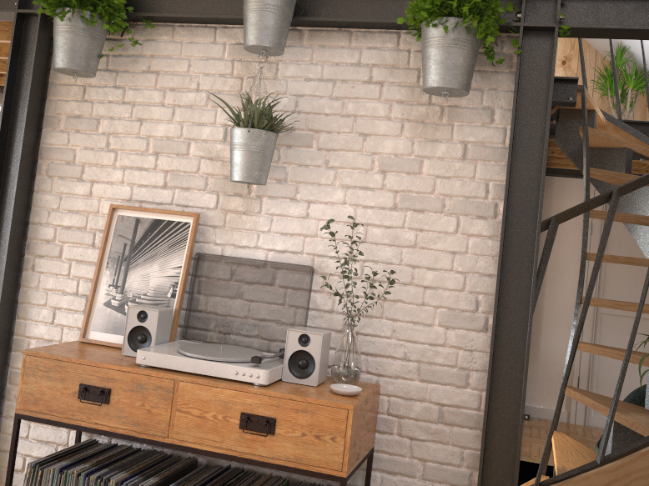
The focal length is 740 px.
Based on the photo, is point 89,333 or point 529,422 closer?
point 89,333

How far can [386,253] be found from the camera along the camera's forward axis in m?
2.89

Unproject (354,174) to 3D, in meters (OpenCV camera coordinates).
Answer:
(0.12, -0.27, 2.93)

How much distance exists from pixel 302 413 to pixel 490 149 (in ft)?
3.91

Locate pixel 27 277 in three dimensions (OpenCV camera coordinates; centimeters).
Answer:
(-132, 15, 333)

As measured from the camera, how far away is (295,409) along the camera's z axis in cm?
249

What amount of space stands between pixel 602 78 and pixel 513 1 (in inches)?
168

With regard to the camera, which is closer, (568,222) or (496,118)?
(496,118)

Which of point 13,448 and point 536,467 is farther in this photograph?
point 536,467

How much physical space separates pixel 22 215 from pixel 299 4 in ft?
5.07

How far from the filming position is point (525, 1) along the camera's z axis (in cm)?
269

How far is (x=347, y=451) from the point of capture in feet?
8.02

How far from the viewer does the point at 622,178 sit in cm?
399

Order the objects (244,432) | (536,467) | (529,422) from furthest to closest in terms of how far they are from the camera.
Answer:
1. (529,422)
2. (536,467)
3. (244,432)

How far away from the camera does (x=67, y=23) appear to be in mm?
2995

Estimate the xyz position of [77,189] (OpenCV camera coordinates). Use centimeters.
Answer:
(-109, -24, 328)

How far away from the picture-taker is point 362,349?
290 centimetres

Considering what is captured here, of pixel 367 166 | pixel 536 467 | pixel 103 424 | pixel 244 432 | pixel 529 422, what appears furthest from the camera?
pixel 529 422

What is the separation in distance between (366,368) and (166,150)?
1245mm

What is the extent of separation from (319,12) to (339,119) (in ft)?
1.47

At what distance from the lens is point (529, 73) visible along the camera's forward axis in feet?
8.90

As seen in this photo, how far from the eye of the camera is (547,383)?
723 centimetres

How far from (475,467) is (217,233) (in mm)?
1359
